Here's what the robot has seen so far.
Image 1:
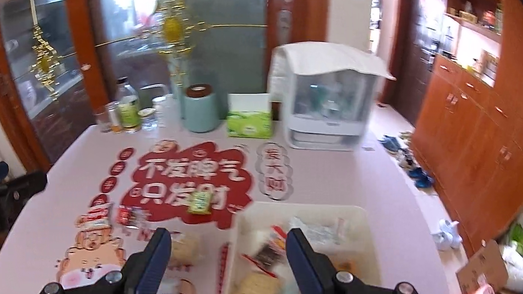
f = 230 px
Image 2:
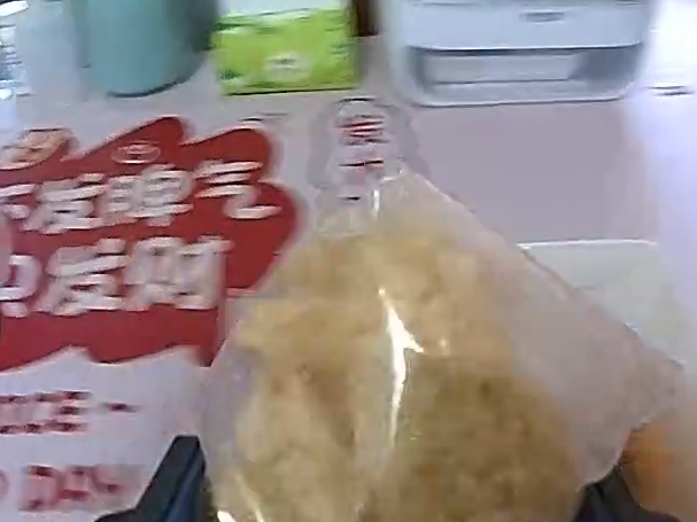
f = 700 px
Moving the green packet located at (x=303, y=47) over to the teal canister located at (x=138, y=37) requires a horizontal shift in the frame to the left.
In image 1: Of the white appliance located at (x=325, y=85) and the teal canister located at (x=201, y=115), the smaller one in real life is the teal canister.
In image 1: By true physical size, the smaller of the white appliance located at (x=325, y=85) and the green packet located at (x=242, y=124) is the green packet.
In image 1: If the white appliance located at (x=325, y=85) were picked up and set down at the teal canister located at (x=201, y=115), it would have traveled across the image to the left.
